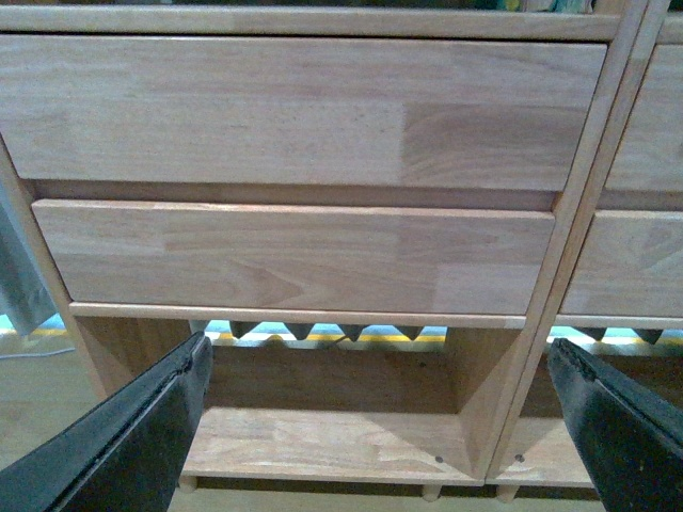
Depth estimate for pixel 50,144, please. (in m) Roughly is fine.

0.41 m

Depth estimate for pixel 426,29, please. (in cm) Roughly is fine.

35 cm

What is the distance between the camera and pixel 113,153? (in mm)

410 mm

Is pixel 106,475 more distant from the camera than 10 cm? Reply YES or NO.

NO

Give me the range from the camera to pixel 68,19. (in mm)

355 mm

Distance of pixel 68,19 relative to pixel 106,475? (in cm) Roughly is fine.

42 cm

